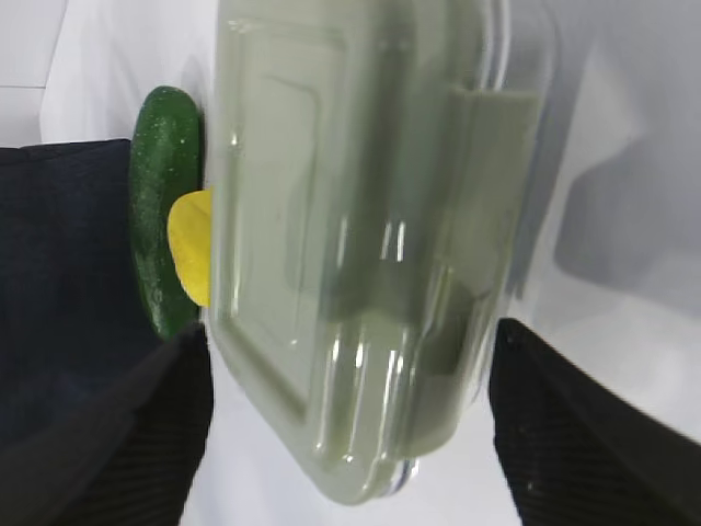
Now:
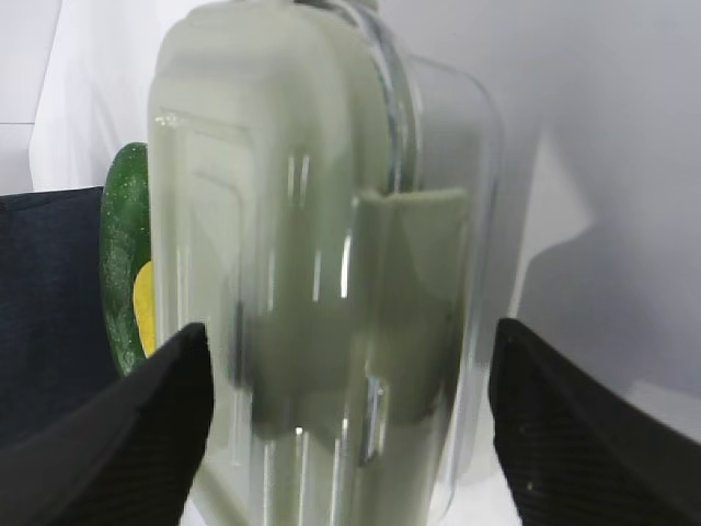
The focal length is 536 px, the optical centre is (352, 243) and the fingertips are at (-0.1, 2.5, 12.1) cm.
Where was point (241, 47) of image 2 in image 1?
out of view
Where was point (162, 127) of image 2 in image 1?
[233, 32]
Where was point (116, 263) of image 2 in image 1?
[146, 203]
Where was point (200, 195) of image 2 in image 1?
[272, 99]
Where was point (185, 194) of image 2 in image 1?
[254, 99]
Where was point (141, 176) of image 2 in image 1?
[171, 117]
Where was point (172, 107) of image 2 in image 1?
[246, 13]
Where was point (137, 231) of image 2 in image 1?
[166, 172]
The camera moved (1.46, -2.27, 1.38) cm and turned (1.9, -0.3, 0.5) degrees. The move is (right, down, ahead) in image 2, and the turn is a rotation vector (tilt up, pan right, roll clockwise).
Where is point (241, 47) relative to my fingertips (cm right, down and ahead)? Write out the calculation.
Same point in image 1: out of view, so can't triangulate
Estimated depth: about 10.4 cm
Right of the camera = (x - centre x) * depth / focal length = (241 - 352) * 10.4 / 536 = -2.2 cm
Down from the camera = (y - centre y) * depth / focal length = (47 - 243) * 10.4 / 536 = -3.8 cm
From the fingertips = (right, down, depth) - fingertips = (-2.2, -3.8, 10.4) - (-0.1, 2.5, 12.1) = (-2.1, -6.3, -1.7) cm
Between the fingers? no
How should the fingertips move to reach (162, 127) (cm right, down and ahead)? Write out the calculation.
Same point in image 1: (233, 32)
Lens distortion: small
Corrected for the turn = (233, 32) rotated by (-1.9, 0.3, -0.5) degrees = (236, 54)
Shift in x = 236 - 162 = 74 px
Pixels from centre = 236 - 352 = -116 px
Depth = (focal length * move right - pixels from centre * move ahead) / shift = (536 * 1.46 - (-116) * 1.38) / 74 = (782.56 - (-160.08)) / 74 = 942.64 / 74 = 12.7 cm
Right of the camera = (x - centre x) * depth / focal length = (162 - 352) * 12.7 / 536 = -4.5 cm
Down from the camera = (y - centre y) * depth / focal length = (127 - 243) * 12.7 / 536 = -2.7 cm
From the fingertips = (right, down, depth) - fingertips = (-4.5, -2.7, 12.7) - (-0.1, 2.5, 12.1) = (-4.4, -5.2, 0.6) cm
Between the fingers? no
